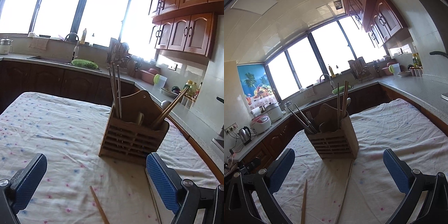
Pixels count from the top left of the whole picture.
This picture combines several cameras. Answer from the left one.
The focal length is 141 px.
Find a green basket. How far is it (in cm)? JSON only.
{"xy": [84, 63], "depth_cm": 137.2}
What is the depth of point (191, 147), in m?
0.509
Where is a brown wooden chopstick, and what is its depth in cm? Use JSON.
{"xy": [106, 222], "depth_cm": 19.4}
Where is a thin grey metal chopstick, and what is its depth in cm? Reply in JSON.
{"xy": [154, 203], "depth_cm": 24.4}
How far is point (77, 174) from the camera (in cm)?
28.2
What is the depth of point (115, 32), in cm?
178.8
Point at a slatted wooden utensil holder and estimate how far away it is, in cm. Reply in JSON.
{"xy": [133, 136], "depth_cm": 32.0}
